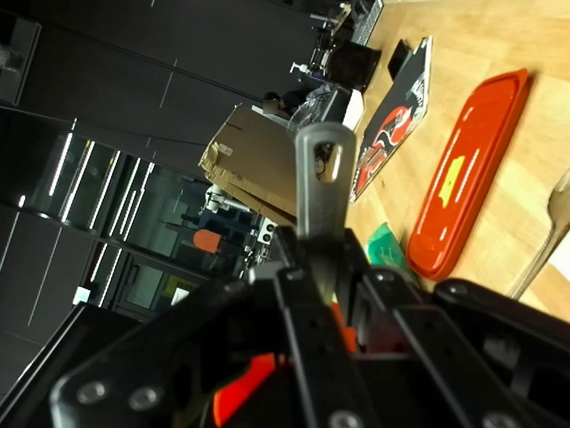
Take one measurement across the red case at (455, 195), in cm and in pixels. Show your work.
True size ≈ 23.7 cm
Opposite edges: (421, 275), (509, 72)
Apparent size = √((509 − 421)² + (275 − 72)²) = 221 px
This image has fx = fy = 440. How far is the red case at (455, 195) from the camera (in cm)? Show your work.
Distance from the camera = focal length × true size / apparent size = 440 × 23.7 / 221 = 47.2 cm
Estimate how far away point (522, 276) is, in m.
0.355
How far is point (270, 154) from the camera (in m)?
1.400
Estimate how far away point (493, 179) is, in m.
0.442
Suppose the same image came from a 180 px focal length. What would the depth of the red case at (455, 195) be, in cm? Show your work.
Distance from the camera = focal length × true size / apparent size = 180 × 23.7 / 221 = 19.3 cm
